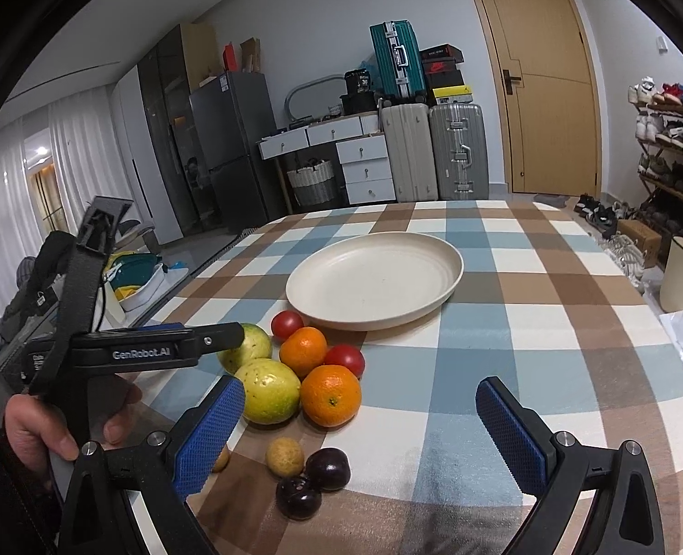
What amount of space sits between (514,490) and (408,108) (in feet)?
6.217

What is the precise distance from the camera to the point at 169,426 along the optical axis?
0.196m

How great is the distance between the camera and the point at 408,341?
23.5cm

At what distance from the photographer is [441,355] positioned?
0.211 meters

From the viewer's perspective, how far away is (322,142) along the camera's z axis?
1.838 meters

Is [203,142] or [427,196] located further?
[203,142]

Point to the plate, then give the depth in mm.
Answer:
(435, 245), 339 mm

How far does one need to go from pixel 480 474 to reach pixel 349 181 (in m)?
2.004

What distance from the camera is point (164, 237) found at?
3.004 m

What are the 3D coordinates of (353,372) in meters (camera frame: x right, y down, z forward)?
(0.008, 0.068, 0.195)

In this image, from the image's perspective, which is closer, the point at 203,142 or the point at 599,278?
the point at 599,278

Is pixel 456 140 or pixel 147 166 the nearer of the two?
pixel 456 140

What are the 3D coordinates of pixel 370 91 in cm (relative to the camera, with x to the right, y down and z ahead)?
(17.5, -128.5, 163.0)

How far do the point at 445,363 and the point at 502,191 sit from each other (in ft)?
7.642

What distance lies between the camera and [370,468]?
0.469ft

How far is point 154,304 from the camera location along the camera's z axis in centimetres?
70.6

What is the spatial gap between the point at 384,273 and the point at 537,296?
181mm

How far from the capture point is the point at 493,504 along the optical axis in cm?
9.9
